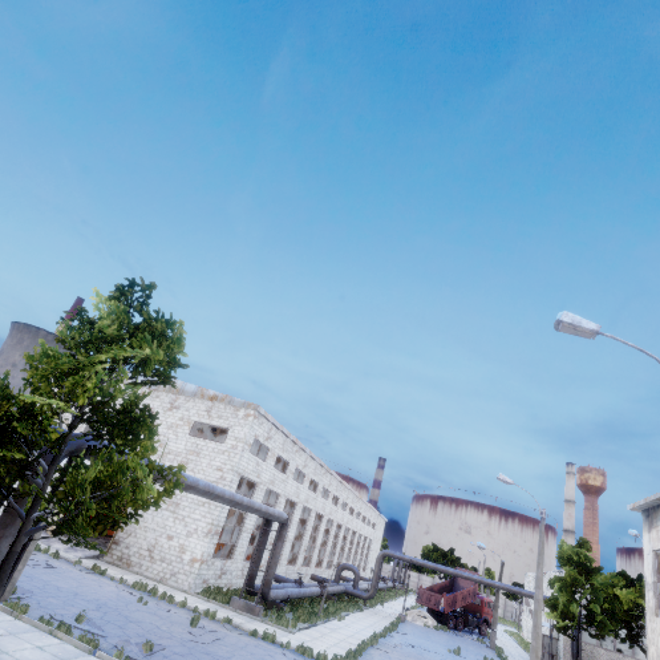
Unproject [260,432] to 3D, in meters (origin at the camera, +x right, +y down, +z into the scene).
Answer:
(-4.84, 7.40, 29.86)

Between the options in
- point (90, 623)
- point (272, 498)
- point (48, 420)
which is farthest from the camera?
point (272, 498)

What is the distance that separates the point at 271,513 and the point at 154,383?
583 inches

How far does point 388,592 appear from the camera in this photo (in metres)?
63.2

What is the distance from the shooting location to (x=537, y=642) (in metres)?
19.2

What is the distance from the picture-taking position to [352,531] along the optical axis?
60.8 meters

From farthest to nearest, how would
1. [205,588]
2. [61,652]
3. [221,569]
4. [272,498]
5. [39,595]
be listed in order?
1. [272,498]
2. [221,569]
3. [205,588]
4. [39,595]
5. [61,652]

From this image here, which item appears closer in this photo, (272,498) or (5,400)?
(5,400)

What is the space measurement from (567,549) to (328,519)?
84.7ft

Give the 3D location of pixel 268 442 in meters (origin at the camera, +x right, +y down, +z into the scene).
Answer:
(-4.48, 8.52, 31.20)

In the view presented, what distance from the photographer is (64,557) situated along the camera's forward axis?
2322cm

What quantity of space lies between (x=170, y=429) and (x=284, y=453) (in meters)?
9.12

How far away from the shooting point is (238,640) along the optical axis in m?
17.5

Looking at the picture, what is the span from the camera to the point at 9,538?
974 cm

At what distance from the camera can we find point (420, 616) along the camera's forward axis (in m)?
40.1

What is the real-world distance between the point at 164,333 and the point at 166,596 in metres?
16.4

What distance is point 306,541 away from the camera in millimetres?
40986

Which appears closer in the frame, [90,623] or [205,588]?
[90,623]

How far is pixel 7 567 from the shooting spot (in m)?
8.64

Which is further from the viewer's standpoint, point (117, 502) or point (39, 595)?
point (39, 595)

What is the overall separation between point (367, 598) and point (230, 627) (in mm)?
24314

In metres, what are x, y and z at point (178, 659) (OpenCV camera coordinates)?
(-4.89, 10.75, 13.62)

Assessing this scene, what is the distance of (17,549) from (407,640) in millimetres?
29055
